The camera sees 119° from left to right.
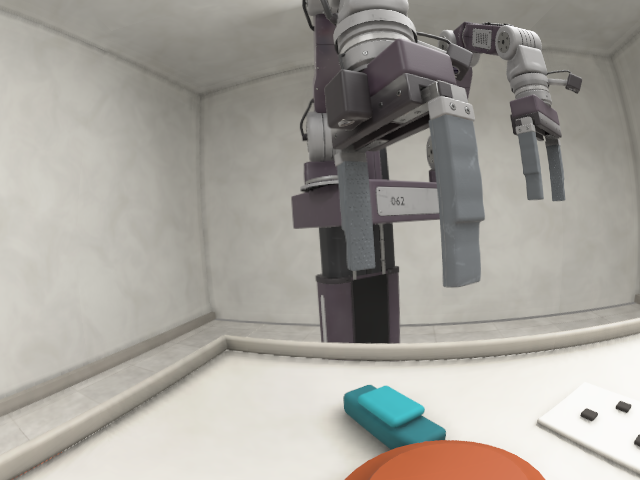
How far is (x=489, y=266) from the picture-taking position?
268.8 centimetres

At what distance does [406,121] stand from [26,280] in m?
2.486

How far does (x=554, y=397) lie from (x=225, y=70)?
3.641 metres

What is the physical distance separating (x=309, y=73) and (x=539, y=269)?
318.6 cm

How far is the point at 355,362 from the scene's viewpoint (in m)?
0.400

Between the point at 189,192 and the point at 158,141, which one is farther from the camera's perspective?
the point at 189,192

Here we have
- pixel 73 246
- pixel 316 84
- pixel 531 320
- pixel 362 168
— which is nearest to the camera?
pixel 362 168

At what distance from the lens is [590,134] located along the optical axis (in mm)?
2238

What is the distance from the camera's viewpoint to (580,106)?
224.2 cm

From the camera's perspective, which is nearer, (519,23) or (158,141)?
(519,23)

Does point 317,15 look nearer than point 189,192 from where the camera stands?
Yes

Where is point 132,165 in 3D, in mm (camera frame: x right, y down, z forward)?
(-1788, -710, 2516)

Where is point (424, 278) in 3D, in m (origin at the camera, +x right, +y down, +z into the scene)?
(1.020, 0.376, 2.884)

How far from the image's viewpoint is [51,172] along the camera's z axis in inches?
66.01

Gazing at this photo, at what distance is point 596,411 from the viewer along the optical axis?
17.1 centimetres

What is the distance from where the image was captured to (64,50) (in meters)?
1.587

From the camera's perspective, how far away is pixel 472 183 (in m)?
0.157

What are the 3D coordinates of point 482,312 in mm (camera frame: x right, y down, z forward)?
(1617, 721, 2727)

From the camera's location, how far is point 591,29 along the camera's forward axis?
167.9 cm

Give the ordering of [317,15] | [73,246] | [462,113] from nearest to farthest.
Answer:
[462,113] < [317,15] < [73,246]

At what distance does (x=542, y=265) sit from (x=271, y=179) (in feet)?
9.796

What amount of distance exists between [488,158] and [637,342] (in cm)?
280.9

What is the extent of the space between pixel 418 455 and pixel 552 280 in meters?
3.286
